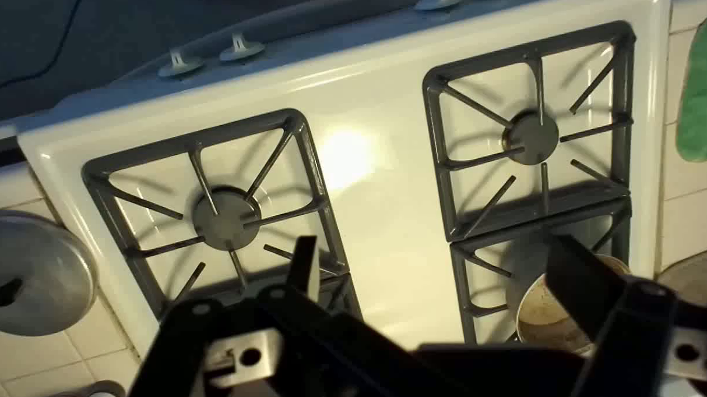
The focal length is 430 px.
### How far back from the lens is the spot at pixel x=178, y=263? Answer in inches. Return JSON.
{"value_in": 22.1}

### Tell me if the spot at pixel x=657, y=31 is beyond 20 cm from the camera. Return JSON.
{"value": true}

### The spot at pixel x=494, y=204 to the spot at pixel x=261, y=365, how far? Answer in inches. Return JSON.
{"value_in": 19.4}

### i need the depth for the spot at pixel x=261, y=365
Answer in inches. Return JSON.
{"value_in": 4.5}

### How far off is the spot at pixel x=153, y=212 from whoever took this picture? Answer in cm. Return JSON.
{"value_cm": 53.1}

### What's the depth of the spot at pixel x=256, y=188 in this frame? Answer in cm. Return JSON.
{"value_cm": 52.3}

